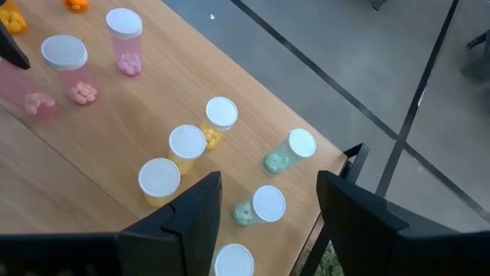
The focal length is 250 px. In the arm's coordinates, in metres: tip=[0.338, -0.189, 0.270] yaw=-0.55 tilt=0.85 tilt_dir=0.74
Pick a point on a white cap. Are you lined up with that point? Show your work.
White cap: at (63, 50)
Spot straight below the gripper: (217, 220)
Error right in the image ≈ -0.130 m
Error up in the image ≈ 0.102 m
Image right, in the arm's axes = (cos(yaw), sin(yaw)) = (cos(-0.55), sin(-0.55)) = (0.853, -0.523)
Image up, in the arm's axes = (-sin(yaw), cos(yaw)) = (0.523, 0.853)
Move = error right · image right + error up · image up = -0.130 · (0.853, -0.523) + 0.102 · (0.523, 0.853) = (-0.058, 0.155) m
Goal = tip + move = (0.338, -0.189) + (-0.058, 0.155) = (0.280, -0.034) m
Distance to move = √((-0.058)² + 0.155²) = 0.165 m
Lined up (within 0.02 m)? 0.165 ≥ 0.02, so no
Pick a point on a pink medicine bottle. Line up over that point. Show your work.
Pink medicine bottle: at (123, 19)
Spot straight below the gripper: (217, 220)
Error right in the image ≈ -0.099 m
Error up in the image ≈ 0.144 m
Image right, in the arm's axes = (cos(yaw), sin(yaw)) = (cos(-0.55), sin(-0.55)) = (0.853, -0.523)
Image up, in the arm's axes = (-sin(yaw), cos(yaw)) = (0.523, 0.853)
Move = error right · image right + error up · image up = -0.099 · (0.853, -0.523) + 0.144 · (0.523, 0.853) = (-0.009, 0.175) m
Goal = tip + move = (0.338, -0.189) + (-0.009, 0.175) = (0.329, -0.014) m
Distance to move = √((-0.009)² + 0.175²) = 0.175 m
Lined up already (within 0.02 m)? 0.175 ≥ 0.02, so no
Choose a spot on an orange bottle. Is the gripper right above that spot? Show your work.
Orange bottle: at (11, 21)
Spot straight below the gripper: (217, 220)
Error right in the image ≈ -0.200 m
Error up in the image ≈ 0.159 m
Image right, in the arm's axes = (cos(yaw), sin(yaw)) = (cos(-0.55), sin(-0.55)) = (0.853, -0.523)
Image up, in the arm's axes = (-sin(yaw), cos(yaw)) = (0.523, 0.853)
Move = error right · image right + error up · image up = -0.200 · (0.853, -0.523) + 0.159 · (0.523, 0.853) = (-0.087, 0.240) m
Goal = tip + move = (0.338, -0.189) + (-0.087, 0.240) = (0.251, 0.051) m
Distance to move = √((-0.087)² + 0.240²) = 0.255 m
Lined up (within 0.02 m)? 0.255 ≥ 0.02, so no
